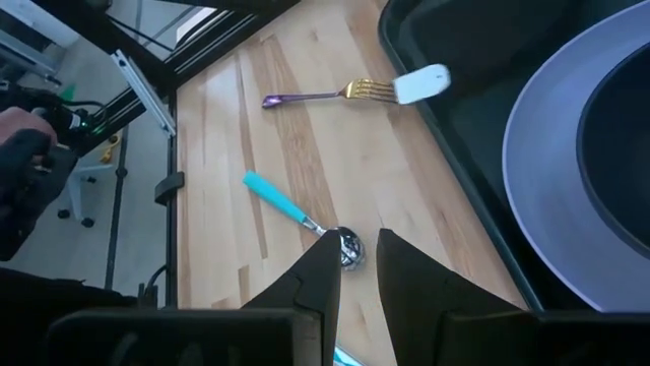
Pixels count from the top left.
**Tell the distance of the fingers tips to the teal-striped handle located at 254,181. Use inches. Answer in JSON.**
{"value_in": 12.1}

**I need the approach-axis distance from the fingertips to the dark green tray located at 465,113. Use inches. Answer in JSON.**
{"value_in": 8.7}

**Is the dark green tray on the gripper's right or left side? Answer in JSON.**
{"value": "right"}

